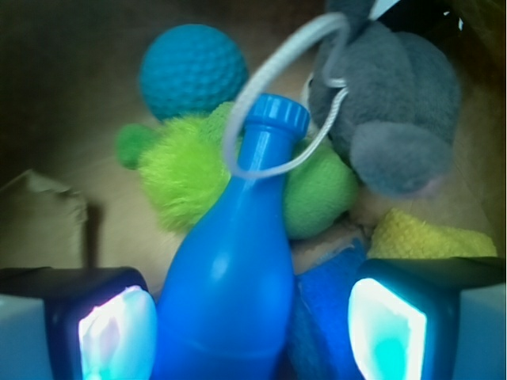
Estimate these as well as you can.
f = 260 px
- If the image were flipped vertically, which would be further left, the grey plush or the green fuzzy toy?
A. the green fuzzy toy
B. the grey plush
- A
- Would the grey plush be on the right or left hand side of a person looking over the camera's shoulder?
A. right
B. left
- A
